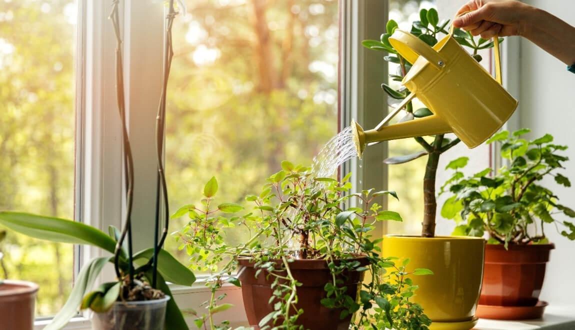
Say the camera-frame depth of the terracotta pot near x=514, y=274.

182 centimeters

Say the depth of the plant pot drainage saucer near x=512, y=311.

181 centimeters

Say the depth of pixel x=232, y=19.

166 centimeters

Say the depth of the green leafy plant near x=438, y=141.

164 centimeters

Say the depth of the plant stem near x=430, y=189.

165 centimeters

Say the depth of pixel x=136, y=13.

149 centimeters

